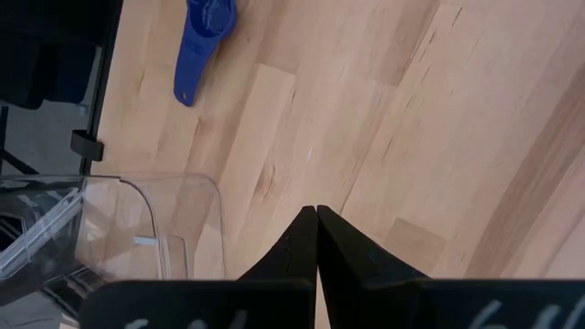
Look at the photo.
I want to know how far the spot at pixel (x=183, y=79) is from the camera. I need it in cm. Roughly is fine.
32 cm
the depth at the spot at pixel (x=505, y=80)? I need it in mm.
226 mm
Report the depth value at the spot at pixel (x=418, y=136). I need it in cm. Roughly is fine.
25 cm
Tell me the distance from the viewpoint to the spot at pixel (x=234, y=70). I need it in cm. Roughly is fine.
31 cm
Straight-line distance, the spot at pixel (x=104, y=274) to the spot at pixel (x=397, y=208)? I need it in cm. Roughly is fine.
42 cm
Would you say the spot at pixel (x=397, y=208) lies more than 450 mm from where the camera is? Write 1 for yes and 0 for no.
0
